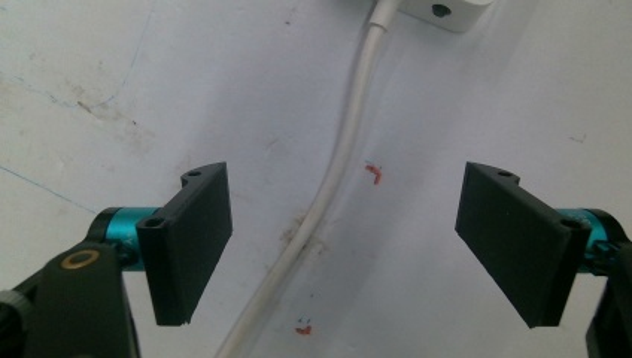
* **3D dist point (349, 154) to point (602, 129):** 12.7 centimetres
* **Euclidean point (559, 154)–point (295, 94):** 14.0 centimetres
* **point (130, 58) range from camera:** 18.6 centimetres
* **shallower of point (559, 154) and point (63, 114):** Point (559, 154)
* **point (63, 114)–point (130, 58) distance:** 5.4 centimetres
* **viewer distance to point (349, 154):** 17.4 centimetres
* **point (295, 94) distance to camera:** 17.7 centimetres
